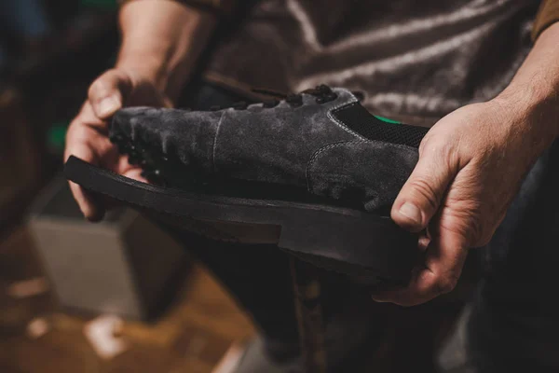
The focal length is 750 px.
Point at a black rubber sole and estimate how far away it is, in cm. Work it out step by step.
Position in the image: (293, 218)
Edge pixels: (64, 171), (414, 257)
Span in the image = √((414 - 64)² + (257 - 171)²) = 360 px
Actual span ≈ 28.3 cm
Distance = focal length · actual span / span in the image = 750 · 28.3 / 360 = 59.0 cm
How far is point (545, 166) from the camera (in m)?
0.755
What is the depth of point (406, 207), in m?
0.584
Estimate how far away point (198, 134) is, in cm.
66.3
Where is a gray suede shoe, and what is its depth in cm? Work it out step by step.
Position in the image: (276, 175)
Edge pixels: (72, 158), (396, 195)
Span in the image = √((396 - 72)² + (195 - 158)²) = 326 px
Actual span ≈ 28.1 cm
Distance = focal length · actual span / span in the image = 750 · 28.1 / 326 = 64.6 cm
